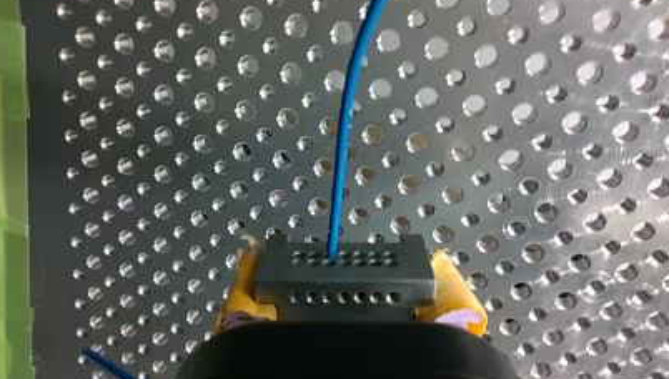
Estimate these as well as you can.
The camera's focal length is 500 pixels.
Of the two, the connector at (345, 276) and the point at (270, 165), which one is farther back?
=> point at (270, 165)
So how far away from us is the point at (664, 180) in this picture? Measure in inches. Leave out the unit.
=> 8.1
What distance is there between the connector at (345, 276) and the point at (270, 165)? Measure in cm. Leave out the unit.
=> 13.0
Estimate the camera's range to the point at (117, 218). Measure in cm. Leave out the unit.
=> 26.5
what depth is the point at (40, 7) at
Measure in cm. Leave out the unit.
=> 23.6
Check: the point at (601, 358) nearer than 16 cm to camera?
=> No
